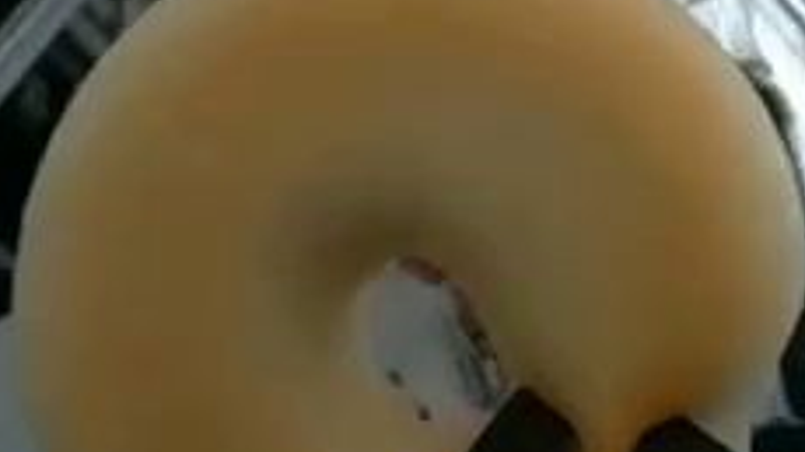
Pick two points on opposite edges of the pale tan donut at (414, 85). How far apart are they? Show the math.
True size ≈ 7.3 cm
Edge pixels: (25, 225), (768, 382)
Size in the image = √((768 - 25)² + (382 - 225)²) = 759 px
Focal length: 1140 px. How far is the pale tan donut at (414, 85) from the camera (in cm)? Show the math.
Depth = focal length × true size / size in the image = 1140 × 7.3 / 759 = 11.0 cm
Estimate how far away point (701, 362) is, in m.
0.10
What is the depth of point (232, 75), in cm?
10.6
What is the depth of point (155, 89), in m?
0.11
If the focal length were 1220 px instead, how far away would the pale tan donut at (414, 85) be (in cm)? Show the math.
Depth = focal length × true size / size in the image = 1220 × 7.3 / 759 = 11.7 cm
